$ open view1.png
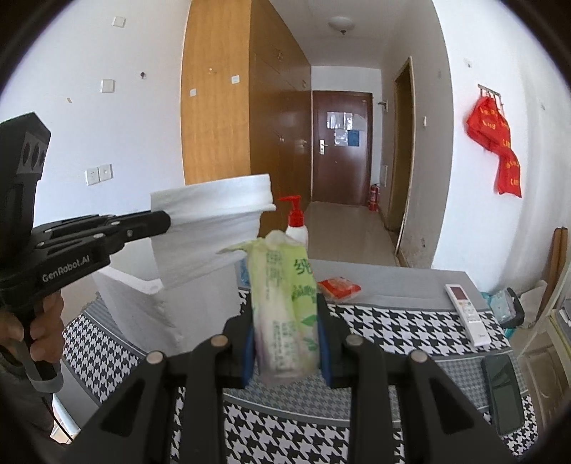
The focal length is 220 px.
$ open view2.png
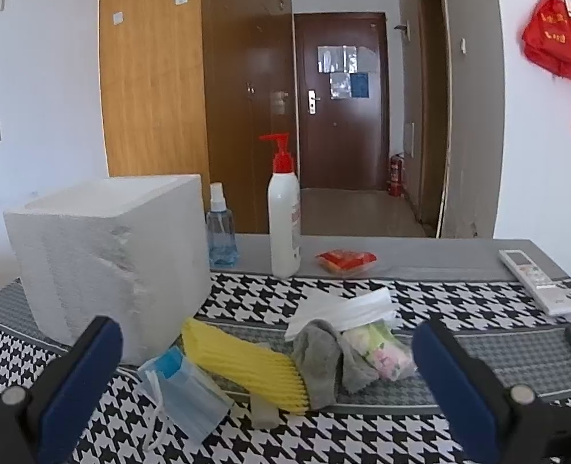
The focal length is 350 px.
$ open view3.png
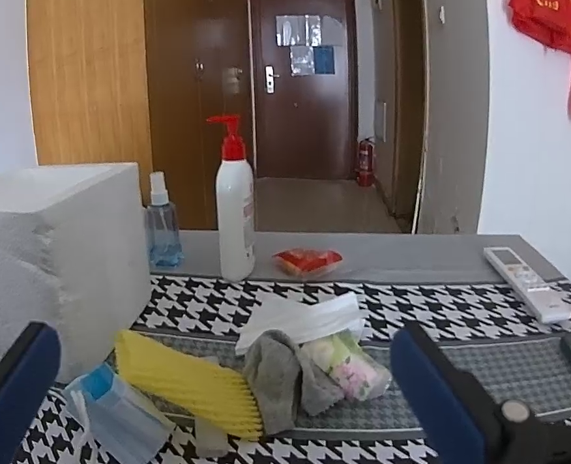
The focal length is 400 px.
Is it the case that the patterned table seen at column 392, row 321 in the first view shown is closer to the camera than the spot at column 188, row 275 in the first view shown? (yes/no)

No

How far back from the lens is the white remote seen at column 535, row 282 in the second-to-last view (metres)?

Around 0.398 metres

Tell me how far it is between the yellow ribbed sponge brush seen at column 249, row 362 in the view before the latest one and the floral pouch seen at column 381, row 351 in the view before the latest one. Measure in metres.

Around 0.121 metres

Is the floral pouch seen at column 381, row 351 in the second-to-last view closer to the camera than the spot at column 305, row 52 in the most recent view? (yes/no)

Yes

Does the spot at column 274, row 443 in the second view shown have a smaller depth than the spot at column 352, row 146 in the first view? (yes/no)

Yes

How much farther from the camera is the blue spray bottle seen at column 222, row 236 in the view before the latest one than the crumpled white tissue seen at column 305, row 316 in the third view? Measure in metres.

0.182 metres

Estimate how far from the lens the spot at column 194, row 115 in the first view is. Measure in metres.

Around 1.308 metres

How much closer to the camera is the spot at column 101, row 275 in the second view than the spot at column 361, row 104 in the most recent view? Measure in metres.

3.453 metres

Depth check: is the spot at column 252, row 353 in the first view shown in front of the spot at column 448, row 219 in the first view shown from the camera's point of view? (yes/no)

Yes

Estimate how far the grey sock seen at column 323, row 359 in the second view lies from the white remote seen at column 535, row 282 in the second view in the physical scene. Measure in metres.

Around 0.338 metres

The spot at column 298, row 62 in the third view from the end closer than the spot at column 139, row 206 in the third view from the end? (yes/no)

No

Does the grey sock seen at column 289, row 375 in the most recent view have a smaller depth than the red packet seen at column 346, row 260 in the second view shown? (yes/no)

Yes

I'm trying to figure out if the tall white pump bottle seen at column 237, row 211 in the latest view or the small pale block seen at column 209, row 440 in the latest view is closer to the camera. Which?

The small pale block

